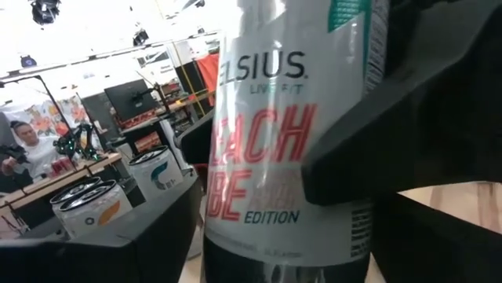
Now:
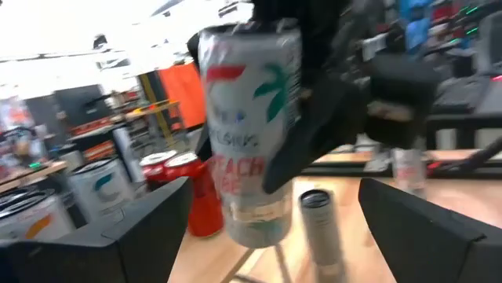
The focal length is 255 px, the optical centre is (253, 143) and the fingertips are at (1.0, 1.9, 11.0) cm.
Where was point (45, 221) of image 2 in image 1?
[114, 208]
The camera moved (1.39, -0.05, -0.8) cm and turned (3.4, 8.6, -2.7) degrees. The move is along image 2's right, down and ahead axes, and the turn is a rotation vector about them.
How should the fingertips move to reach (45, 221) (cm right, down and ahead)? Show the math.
In image 1: (114, 208)
Lens distortion: small
With the camera's turn undone = (114, 208) rotated by (-3.4, -8.6, 2.7) degrees = (53, 224)
Parallax in x = 53 - 45 = 8 px, too small to triangulate
Depth by eye ~ 22.8 cm
Right of the camera ~ -18.9 cm
Down from the camera ~ 7.0 cm
Offset = (right, down, depth) - fingertips = (-18.9, 7.0, 22.8) - (1.0, 1.9, 11.0) = (-19.9, 5.1, 11.8) cm
Is that point where the fingertips would close? no
